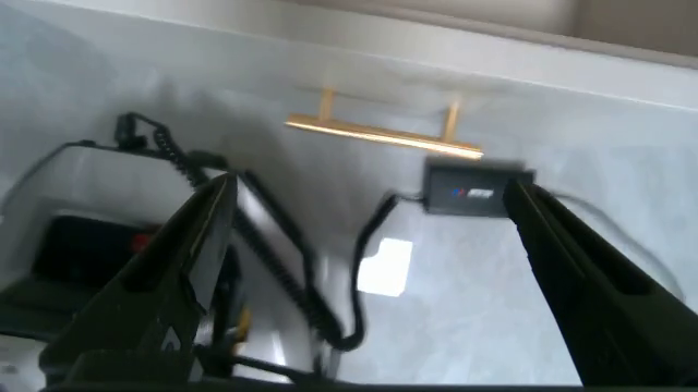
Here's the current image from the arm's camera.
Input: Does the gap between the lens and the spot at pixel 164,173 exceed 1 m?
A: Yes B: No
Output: B
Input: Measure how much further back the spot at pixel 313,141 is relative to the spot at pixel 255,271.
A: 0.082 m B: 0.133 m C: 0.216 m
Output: C
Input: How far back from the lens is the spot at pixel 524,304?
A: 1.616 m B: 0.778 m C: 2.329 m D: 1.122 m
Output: B
